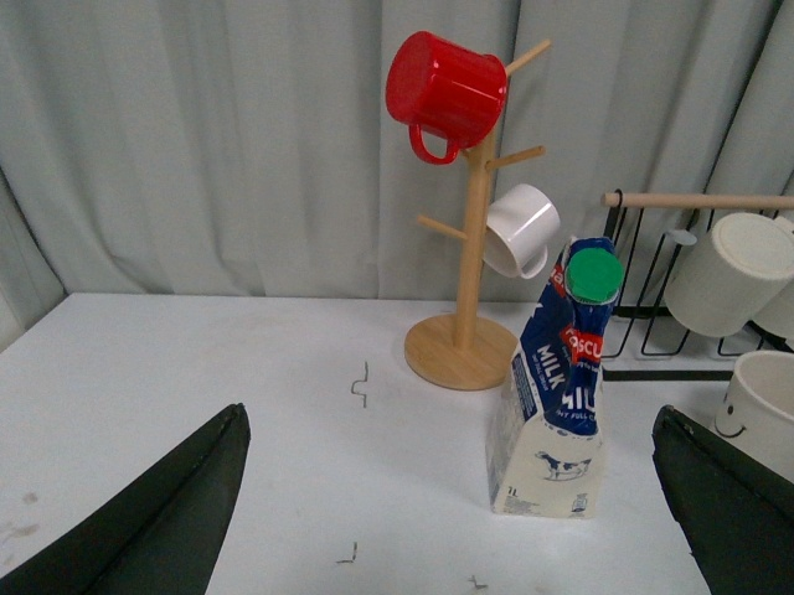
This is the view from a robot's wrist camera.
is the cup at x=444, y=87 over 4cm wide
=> yes
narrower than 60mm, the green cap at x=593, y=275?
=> yes
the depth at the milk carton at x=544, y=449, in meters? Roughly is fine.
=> About 0.32m from the camera.
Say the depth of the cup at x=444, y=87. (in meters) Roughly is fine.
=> I'd estimate 0.35m.
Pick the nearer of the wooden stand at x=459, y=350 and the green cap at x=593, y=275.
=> The green cap is closest.
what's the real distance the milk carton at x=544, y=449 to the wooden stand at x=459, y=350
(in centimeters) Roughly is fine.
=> 22cm
